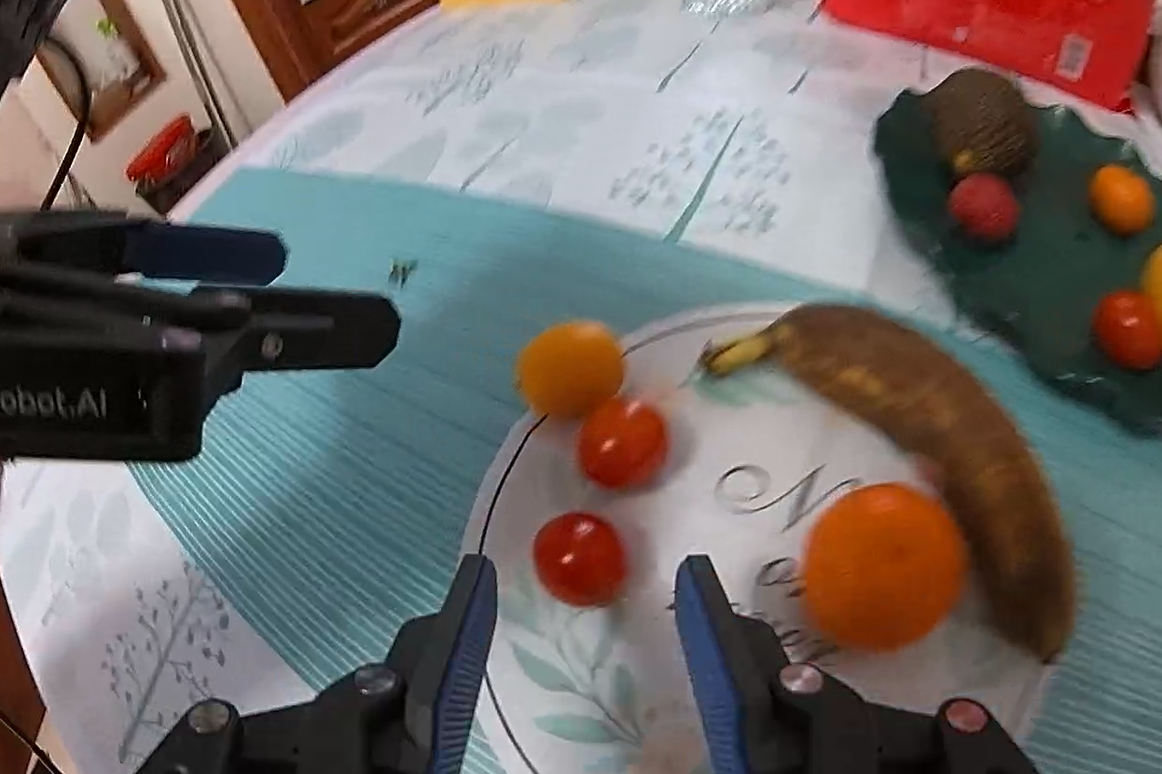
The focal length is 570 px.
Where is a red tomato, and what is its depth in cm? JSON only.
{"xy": [574, 552], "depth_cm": 15.6}
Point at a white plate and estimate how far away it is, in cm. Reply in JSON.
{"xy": [585, 703], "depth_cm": 15.2}
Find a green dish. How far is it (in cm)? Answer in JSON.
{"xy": [1036, 291], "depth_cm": 18.6}
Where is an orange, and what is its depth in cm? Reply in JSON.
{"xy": [886, 556], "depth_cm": 12.4}
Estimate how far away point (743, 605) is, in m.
0.158
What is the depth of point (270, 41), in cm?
91.1
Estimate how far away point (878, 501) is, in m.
0.134
